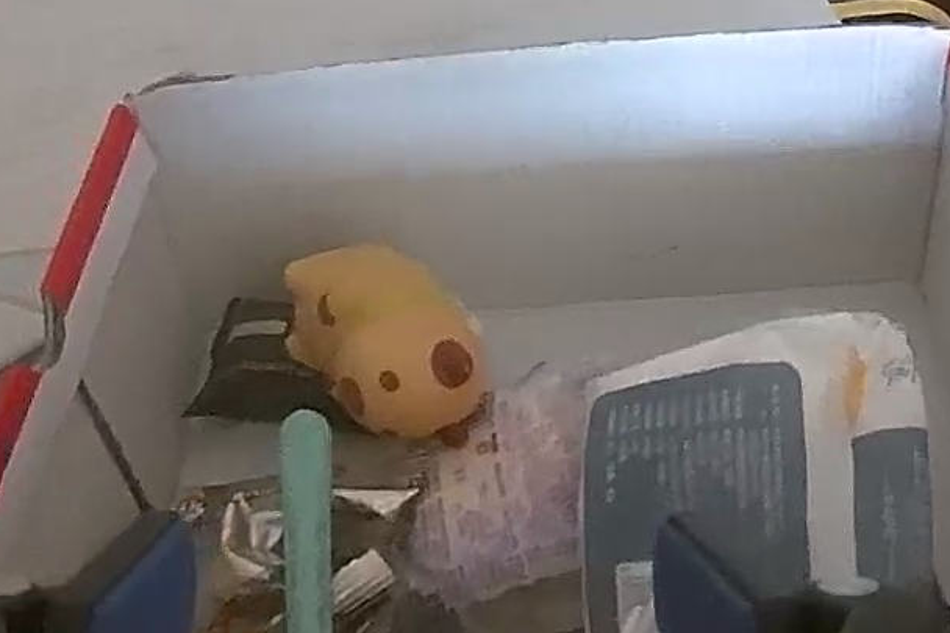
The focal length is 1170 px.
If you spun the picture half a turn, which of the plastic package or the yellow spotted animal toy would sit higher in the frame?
the plastic package
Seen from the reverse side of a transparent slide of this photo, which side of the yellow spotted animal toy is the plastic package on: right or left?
left
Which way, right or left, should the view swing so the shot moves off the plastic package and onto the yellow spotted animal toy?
left
